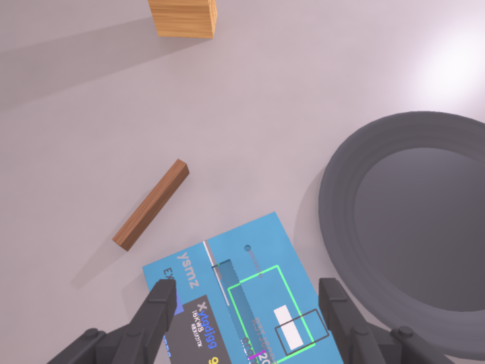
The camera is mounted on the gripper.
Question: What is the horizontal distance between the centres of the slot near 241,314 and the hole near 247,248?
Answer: 2.2 in

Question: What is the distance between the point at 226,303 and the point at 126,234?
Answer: 4.3 in

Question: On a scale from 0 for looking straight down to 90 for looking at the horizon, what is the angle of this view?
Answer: 26 deg

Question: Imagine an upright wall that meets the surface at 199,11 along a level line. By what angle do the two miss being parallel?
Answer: 0 deg

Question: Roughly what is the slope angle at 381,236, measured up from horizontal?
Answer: 0 deg

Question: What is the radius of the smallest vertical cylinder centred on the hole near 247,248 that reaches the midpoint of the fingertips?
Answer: 2.4 in

